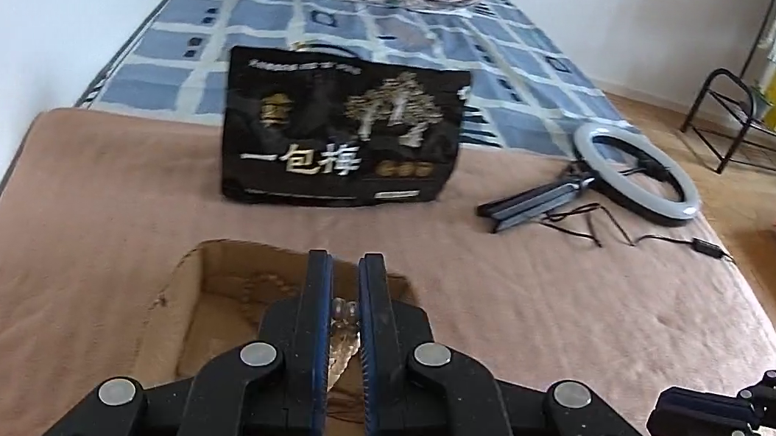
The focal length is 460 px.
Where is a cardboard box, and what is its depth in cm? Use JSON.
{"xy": [231, 275], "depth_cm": 32.9}
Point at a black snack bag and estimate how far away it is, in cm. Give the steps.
Position in the image: (325, 129)
Opposite edges: (223, 123), (459, 136)
Apparent span = sqrt((459 - 223)^2 + (136 - 123)^2) = 236 px
Actual span ≈ 22.9 cm
Depth = focal length * actual span / apparent span = 460 * 22.9 / 236 = 44.6 cm
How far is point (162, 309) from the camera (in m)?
0.27
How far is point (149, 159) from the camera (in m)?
0.45
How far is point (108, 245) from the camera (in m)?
0.35
